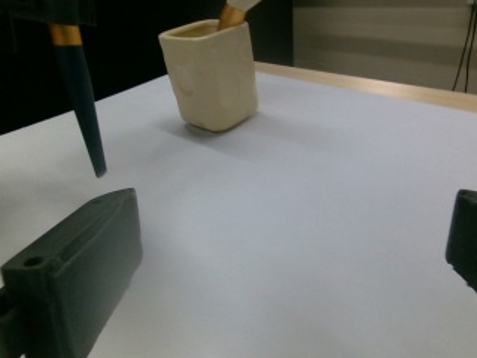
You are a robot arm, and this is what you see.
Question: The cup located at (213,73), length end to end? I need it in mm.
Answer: ~139 mm

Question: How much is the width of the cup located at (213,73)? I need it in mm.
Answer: ~97 mm

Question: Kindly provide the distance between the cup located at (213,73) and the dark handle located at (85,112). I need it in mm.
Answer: ~148 mm

